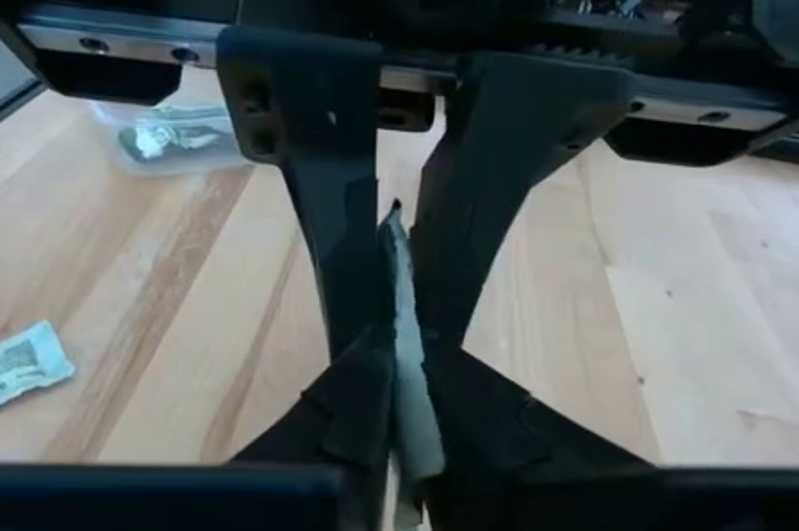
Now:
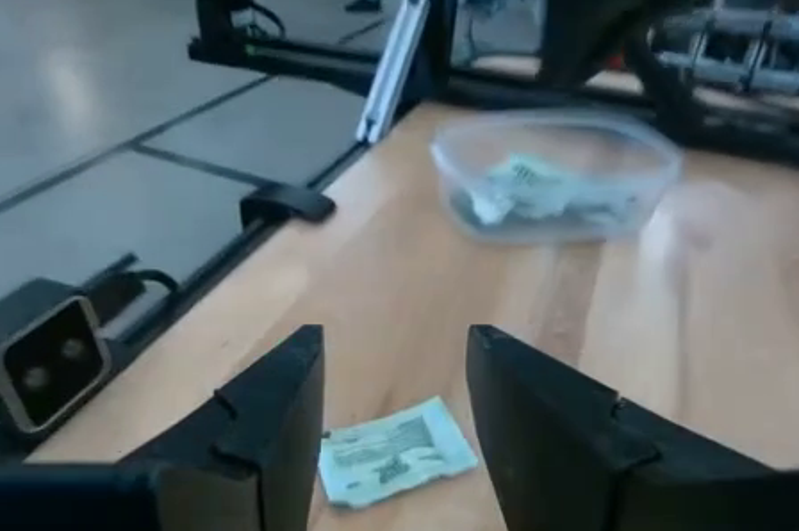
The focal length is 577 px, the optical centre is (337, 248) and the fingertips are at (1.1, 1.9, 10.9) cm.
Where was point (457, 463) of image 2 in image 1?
[55, 374]
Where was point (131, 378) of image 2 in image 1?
out of view
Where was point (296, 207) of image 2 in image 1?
out of view
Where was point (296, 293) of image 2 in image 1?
out of view
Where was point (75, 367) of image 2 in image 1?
out of view
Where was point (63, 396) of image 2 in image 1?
out of view
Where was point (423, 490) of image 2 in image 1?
[17, 403]
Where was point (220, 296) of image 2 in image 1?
out of view
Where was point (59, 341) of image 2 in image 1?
out of view
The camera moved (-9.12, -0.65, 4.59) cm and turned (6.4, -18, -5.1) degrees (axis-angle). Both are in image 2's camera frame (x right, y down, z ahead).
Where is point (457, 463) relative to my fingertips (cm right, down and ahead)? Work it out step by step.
Same point in image 1: (55, 374)
Lens distortion: small
Corrected for the turn = (55, 374) rotated by (-6.4, 18, 5.1) degrees = (239, 412)
Parallax in x = 239 - 457 = -218 px
Pixels from centre = 239 - 337 = -98 px
Depth = (focal length × move right - pixels from centre × move ahead) / parallax = (577 × (-9.12) - (-98) × 4.59) / (-218) = (-5262.24 - (-449.82)) / (-218) = -4812.42 / (-218) = 22.1 cm
Right of the camera = (x - centre x) × depth / focal length = (457 - 337) × 22.1 / 577 = 4.6 cm
Down from the camera = (y - centre y) × depth / focal length = (463 - 248) × 22.1 / 577 = 8.2 cm
Offset = (right, down, depth) - fingertips = (4.6, 8.2, 22.1) - (1.1, 1.9, 10.9) = (3.5, 6.3, 11.2) cm
Is that point where the fingertips would close? no
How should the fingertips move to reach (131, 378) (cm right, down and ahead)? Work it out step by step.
Same point in image 1: out of view, so can't triangulate
Depth by eye ≈ 25.6 cm
Right of the camera = (x - centre x) × depth / focal length = (131 - 337) × 25.6 / 577 = -9.1 cm
Down from the camera = (y - centre y) × depth / focal length = (378 - 248) × 25.6 / 577 = 5.8 cm
Offset = (right, down, depth) - fingertips = (-9.1, 5.8, 25.6) - (1.1, 1.9, 10.9) = (-10.2, 3.9, 14.7) cm
Is that point where the fingertips would close? no
